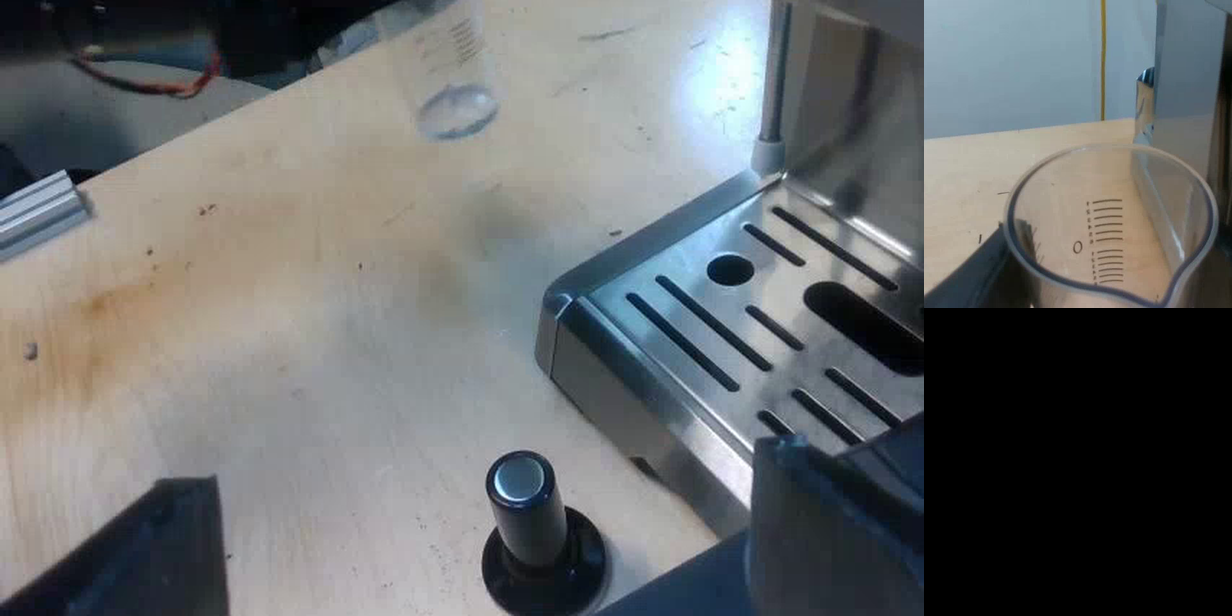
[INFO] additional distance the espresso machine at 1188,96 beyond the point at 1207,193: 17cm
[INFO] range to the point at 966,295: 8cm
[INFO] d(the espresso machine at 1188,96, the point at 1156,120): 8cm
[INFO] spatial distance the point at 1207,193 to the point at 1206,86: 15cm
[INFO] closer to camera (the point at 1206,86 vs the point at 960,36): the point at 1206,86
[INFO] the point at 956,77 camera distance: 88cm
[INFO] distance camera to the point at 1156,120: 35cm
